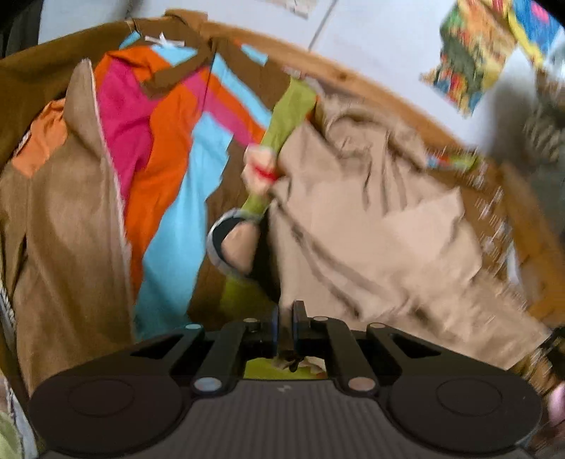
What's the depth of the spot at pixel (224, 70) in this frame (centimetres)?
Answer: 37.4 centimetres.
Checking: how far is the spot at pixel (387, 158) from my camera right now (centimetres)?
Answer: 57.1 centimetres.
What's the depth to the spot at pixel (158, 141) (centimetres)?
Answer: 25.2 centimetres.
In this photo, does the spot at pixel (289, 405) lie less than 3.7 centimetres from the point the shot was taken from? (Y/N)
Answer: N.
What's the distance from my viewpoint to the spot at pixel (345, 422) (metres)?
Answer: 0.045 metres.
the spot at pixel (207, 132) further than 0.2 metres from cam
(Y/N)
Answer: Y.
